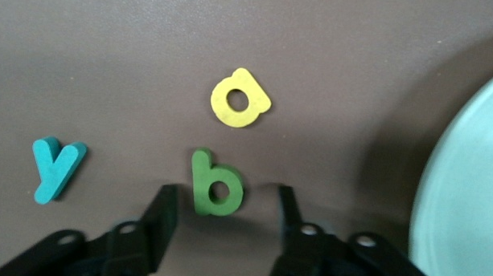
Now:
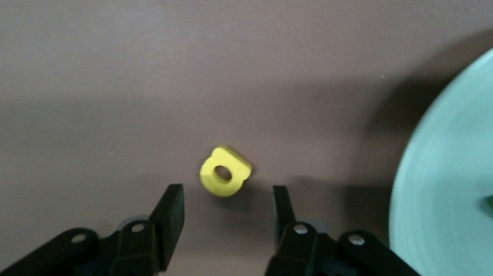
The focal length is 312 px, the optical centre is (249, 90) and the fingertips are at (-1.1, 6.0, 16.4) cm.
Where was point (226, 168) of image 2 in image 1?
[244, 93]
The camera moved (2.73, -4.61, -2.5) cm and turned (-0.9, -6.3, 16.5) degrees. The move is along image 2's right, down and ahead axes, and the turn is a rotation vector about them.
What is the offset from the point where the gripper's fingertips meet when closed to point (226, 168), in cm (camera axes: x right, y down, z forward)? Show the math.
In image 1: (244, 93)
Lens distortion: small
With the camera's turn undone = (244, 93) rotated by (0.9, 6.3, -16.5) degrees = (278, 85)
Disparity in y = 85 − 168 = -83 px
Pixels from centre = 85 − 90 = -5 px
Depth = (focal length × move down − pixels from centre × move ahead) / disparity = (312 × (-4.61) − (-5) × (-2.5)) / (-83) = (-1438.32 − 12.5) / (-83) = -1450.82 / (-83) = 17.5 cm
Right of the camera = (x − centre x) × depth / focal length = (226 − 249) × 17.5 / 312 = -1.3 cm
Down from the camera = (y − centre y) × depth / focal length = (168 − 90) × 17.5 / 312 = 4.4 cm
From the fingertips = (right, down, depth) − fingertips = (-1.3, 4.4, 17.5) − (-1.1, 6.0, 16.4) = (-0.2, -1.6, 1.1) cm
Would closing now pinch that exact spot? maybe
